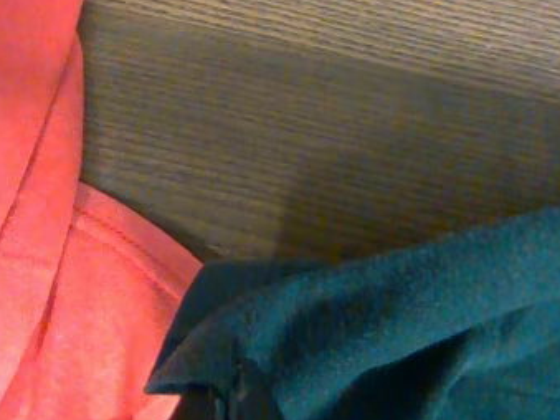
Prompt: From the viewpoint of this shot, is pixel (501, 15) under 8 centimetres away? True or false?
Response: false

Prompt: From the viewpoint of this shot, is pixel (516, 407) under 8 centimetres away? True or false?
Response: false

Prompt: From the viewpoint of this shot, is pixel (162, 238) under 10 centimetres away? True or false?
Response: false

Prompt: From the viewpoint of this shot, is pixel (255, 376) under 6.6 centimetres away? True or false?
Response: false

Prompt: From the viewpoint of this shot, is pixel (496, 415) under 37 centimetres away? True or false?
Response: true

Prompt: From the viewpoint of this shot, is pixel (273, 182) under 10 centimetres away? True or false?
Response: false

Prompt: Depth of pixel (172, 240) from the viewer? Answer in cm. A rough figure will do. Spell it out.
Response: eighteen centimetres

